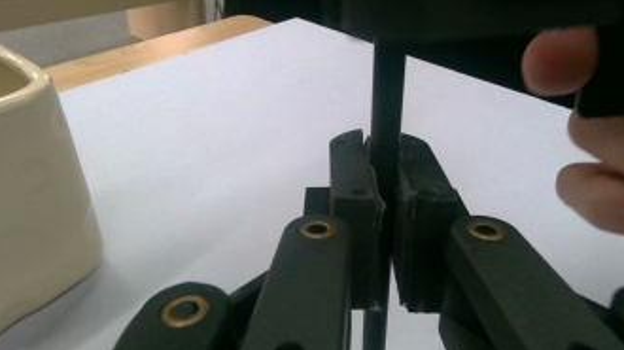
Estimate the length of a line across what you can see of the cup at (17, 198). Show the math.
Real size ≈ 11.9 cm
Endpoints: (17, 55), (17, 320)
Size in pixels = 320 − 55 = 265 px
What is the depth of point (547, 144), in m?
0.373
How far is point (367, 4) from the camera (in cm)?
6.3
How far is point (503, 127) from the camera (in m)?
0.390
